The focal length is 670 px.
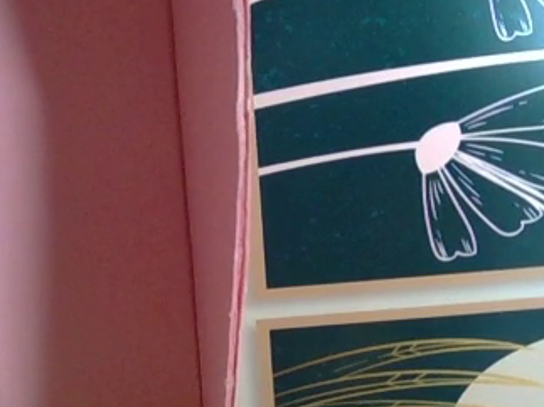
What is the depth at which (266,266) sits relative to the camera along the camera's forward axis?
0.548 meters

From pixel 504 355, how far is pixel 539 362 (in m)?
0.034

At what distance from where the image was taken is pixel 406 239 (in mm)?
549

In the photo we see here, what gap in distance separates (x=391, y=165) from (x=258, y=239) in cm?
11.8

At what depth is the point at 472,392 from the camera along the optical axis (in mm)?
632

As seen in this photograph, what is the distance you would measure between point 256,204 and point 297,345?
146 mm

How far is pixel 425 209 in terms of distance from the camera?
0.537 meters

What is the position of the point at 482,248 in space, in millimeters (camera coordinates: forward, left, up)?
(558, -169, -37)

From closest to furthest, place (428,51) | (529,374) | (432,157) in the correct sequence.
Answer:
(428,51) < (432,157) < (529,374)

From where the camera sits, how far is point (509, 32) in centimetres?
47.8

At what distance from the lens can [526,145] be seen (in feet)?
1.704

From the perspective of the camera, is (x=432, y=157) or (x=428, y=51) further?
(x=432, y=157)

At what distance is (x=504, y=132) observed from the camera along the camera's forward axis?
1.682 ft

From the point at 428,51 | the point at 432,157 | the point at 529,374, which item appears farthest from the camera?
the point at 529,374

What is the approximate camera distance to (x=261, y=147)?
501mm

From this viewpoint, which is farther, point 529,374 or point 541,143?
point 529,374

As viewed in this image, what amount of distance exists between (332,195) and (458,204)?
10.0 centimetres

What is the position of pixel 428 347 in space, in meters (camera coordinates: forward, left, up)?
(0.602, -0.137, -0.128)

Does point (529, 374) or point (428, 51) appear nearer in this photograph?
point (428, 51)

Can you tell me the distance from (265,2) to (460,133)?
176mm

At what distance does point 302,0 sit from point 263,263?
0.209 meters

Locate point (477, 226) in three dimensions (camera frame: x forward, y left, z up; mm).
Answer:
(549, -162, -19)

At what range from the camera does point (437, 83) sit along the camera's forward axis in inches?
19.32
